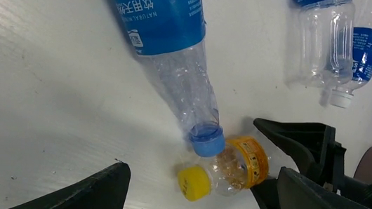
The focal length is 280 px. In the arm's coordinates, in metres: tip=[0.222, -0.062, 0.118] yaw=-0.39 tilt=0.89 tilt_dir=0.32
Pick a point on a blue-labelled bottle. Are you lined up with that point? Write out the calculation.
Blue-labelled bottle: pixel (165, 26)
Where the gripper would land if lowered straight down: (114, 125)
Error right in the picture ≈ 0.020 m
Error up in the picture ≈ 0.074 m
Picture right, in the arm's axes = (cos(yaw), sin(yaw)) = (cos(-0.39), sin(-0.39)) = (0.925, -0.380)
Picture up, in the arm's axes = (-sin(yaw), cos(yaw)) = (0.380, 0.925)
Move = error right × picture right + error up × picture up = 0.020 × (0.925, -0.380) + 0.074 × (0.380, 0.925) = (0.047, 0.061) m
New position = tip + move = (0.222, -0.062) + (0.047, 0.061) = (0.269, -0.001) m
Length of the move = √(0.047² + 0.061²) = 0.077 m
Lined up (within 0.02 m)? 0.077 ≥ 0.02, so no
